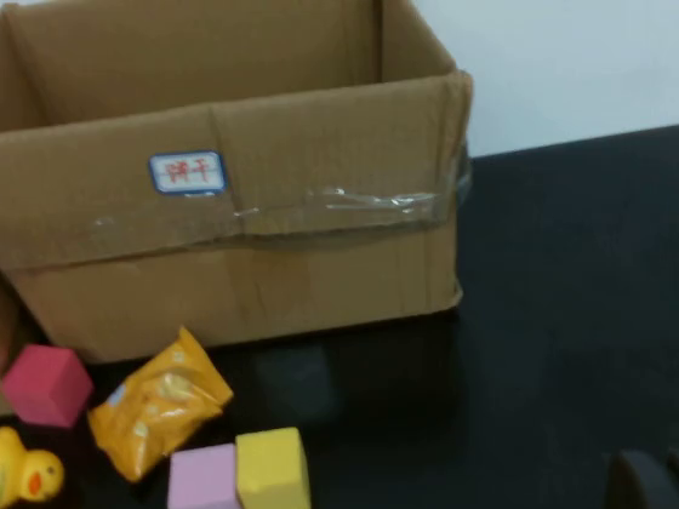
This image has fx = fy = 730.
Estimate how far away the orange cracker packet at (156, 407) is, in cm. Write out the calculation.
Physical size: about 8.2 cm
Opposite edges: (106, 450), (211, 362)
Size in pixels = sqrt((211 - 106)^2 + (450 - 362)^2) = 137 px
Depth = focal length * physical size / size in pixels = 730 * 8.2 / 137 = 43.7 cm
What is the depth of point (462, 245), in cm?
58.1
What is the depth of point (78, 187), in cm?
40.4
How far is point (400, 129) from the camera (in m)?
0.402
